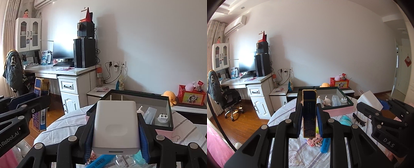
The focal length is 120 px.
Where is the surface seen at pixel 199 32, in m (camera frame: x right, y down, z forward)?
(1.158, -0.662, 0.965)

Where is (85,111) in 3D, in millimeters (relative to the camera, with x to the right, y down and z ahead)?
(-79, 115, 480)

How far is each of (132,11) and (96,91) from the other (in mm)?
1146

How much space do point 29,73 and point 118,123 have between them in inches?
78.16

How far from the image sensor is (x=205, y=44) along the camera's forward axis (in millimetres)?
965

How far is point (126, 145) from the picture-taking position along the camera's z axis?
0.257 ft

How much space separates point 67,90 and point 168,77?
124.5 centimetres

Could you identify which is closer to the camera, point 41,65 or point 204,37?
point 204,37

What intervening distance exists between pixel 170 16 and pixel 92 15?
3.369 ft

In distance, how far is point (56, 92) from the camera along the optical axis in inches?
91.92

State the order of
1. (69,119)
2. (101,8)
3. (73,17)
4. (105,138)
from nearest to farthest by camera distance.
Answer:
(105,138), (69,119), (101,8), (73,17)

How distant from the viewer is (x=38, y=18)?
6.723 feet

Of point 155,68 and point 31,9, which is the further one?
point 31,9

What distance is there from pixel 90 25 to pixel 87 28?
7.2cm

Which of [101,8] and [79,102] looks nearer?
[79,102]

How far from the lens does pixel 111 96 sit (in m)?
0.56

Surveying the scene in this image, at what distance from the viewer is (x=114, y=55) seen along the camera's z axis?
60.60 inches

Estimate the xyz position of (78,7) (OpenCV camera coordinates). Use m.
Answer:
(-0.440, -1.249, 1.585)

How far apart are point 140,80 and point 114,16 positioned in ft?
3.11

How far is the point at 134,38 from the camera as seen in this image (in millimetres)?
1366

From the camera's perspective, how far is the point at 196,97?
99.5 centimetres

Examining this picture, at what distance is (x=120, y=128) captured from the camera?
0.09 m

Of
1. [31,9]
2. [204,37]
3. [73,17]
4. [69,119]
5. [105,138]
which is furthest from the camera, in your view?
[31,9]
